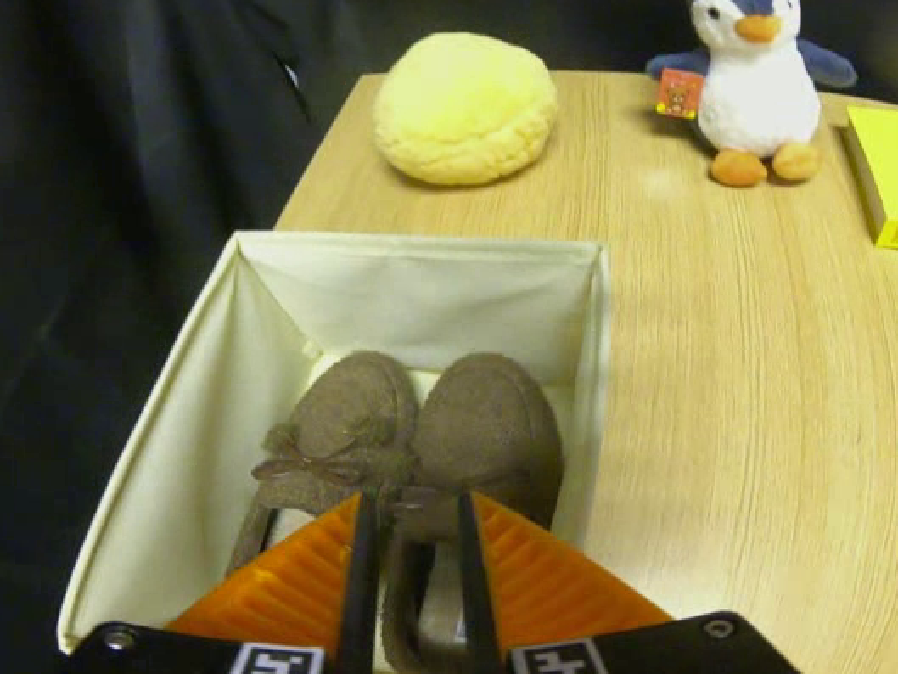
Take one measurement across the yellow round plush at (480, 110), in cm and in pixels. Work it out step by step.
Actual span ≈ 15.8 cm
Opposite edges: (372, 110), (557, 110)
Span in pixels = 557 - 372 = 185 px
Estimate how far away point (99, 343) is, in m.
0.631
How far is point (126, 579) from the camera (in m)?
0.201
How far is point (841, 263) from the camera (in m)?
0.361
